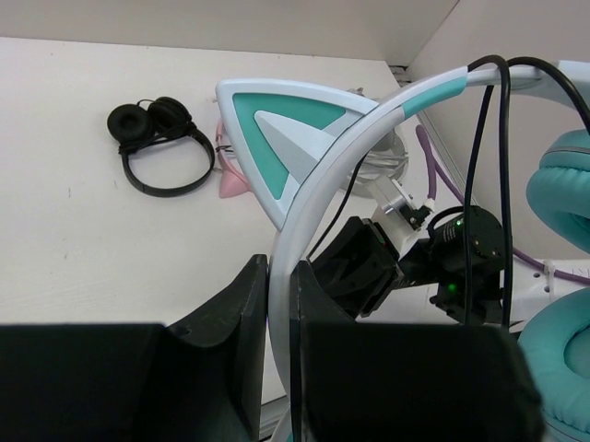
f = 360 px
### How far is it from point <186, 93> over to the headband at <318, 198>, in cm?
67.0 centimeters

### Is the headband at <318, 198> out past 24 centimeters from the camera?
no

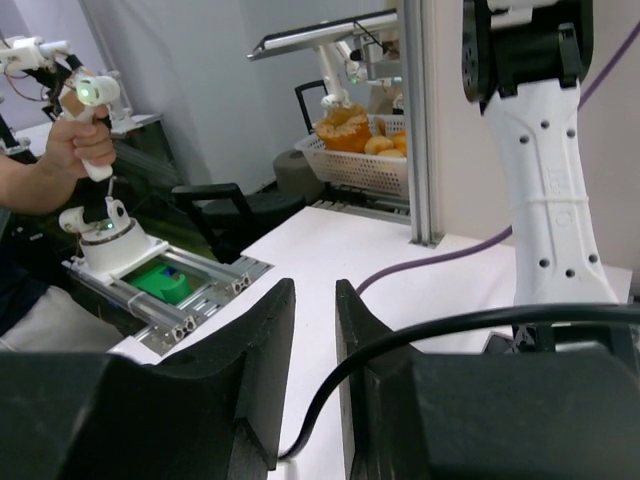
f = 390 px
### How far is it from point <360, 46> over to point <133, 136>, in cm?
252.8 centimeters

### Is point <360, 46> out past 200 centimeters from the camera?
no

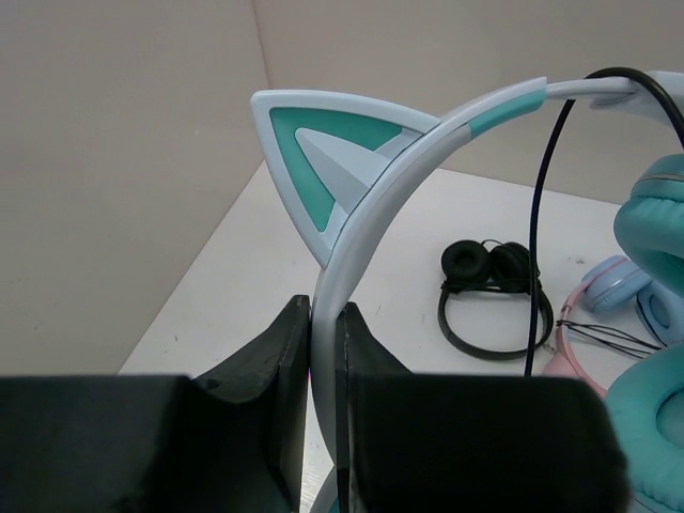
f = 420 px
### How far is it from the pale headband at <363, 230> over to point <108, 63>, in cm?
44.1 centimeters

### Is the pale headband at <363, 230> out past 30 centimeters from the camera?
no

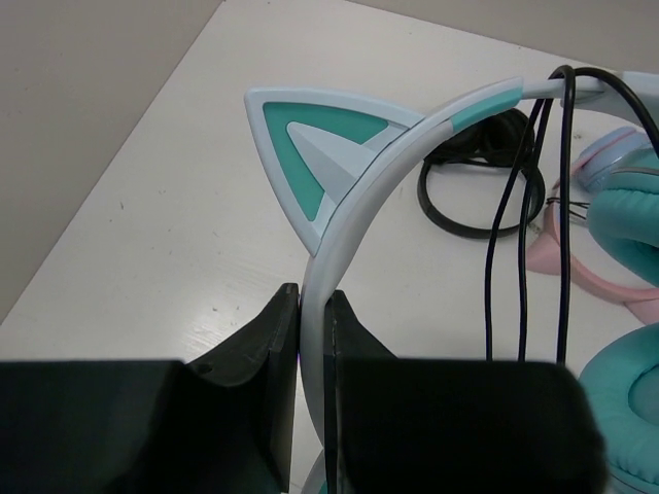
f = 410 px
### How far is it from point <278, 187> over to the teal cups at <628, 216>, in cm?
12.2 centimeters

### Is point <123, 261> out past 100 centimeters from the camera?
no

